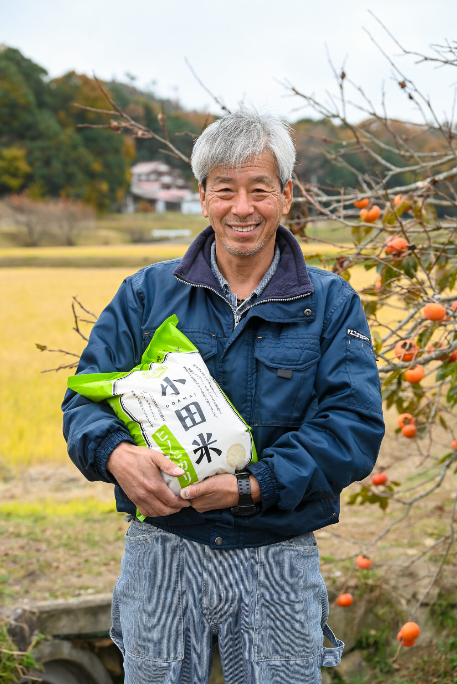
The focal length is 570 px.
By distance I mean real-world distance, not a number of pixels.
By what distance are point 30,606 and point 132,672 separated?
150 cm

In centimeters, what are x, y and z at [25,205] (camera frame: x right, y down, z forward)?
(-908, -614, 2539)

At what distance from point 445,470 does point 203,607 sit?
1.44 meters

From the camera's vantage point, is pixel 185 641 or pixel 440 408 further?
pixel 440 408

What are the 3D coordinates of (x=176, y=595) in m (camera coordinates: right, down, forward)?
(-0.14, 0.69, 1.54)

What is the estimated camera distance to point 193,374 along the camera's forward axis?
147 cm

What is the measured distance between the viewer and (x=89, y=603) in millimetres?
2906

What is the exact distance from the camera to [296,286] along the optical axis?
1565mm

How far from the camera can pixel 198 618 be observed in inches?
60.3

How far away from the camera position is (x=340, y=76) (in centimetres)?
257

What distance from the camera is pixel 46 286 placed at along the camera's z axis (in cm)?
1173

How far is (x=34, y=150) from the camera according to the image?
88.4ft

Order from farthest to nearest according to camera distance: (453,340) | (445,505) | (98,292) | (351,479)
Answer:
(98,292)
(445,505)
(453,340)
(351,479)

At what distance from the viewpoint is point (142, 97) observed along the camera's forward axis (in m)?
34.0

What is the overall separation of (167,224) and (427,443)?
78.7 feet

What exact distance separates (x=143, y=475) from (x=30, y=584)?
2.16m

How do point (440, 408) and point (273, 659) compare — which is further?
point (440, 408)

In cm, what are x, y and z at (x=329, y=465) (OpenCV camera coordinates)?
(25, 30, 140)

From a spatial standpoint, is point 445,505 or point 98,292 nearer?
point 445,505

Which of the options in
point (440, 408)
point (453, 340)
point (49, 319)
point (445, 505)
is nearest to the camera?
point (453, 340)

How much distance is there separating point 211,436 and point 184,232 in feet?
81.3

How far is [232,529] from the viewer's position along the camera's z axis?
59.1 inches

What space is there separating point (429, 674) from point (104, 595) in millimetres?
1698
